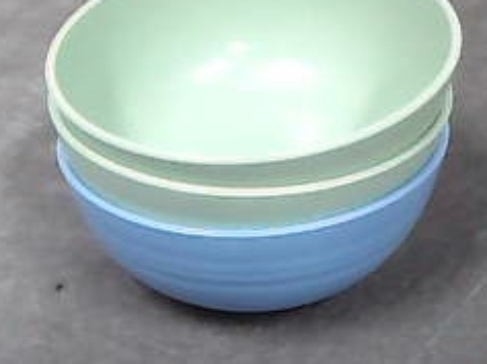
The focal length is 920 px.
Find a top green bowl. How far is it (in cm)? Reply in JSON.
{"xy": [249, 66], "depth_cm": 36.2}
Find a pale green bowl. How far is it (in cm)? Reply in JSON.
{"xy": [163, 200], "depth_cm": 27.3}
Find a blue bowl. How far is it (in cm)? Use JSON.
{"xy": [272, 268], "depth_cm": 28.2}
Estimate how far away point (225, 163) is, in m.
0.258
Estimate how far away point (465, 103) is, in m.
0.428
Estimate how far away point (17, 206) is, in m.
0.400
